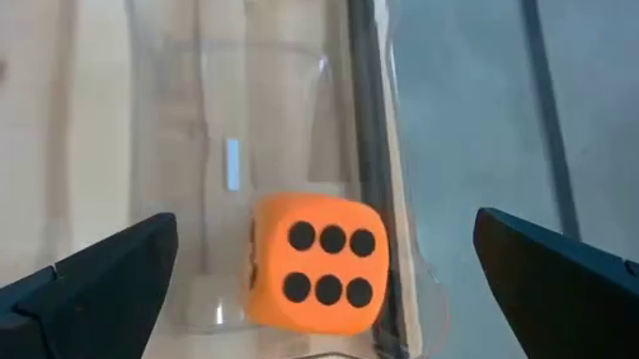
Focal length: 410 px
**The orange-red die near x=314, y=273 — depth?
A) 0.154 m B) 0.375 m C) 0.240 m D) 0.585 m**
C

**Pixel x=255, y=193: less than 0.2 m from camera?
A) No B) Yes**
A

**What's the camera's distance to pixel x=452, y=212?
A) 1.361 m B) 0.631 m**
A

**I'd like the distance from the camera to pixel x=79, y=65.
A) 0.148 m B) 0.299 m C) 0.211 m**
B

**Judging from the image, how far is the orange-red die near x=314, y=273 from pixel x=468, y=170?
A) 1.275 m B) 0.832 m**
A

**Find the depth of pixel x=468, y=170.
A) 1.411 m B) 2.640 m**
A

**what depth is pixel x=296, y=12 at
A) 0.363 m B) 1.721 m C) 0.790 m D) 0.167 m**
A

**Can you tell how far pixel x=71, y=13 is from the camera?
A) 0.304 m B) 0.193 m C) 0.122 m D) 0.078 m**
A

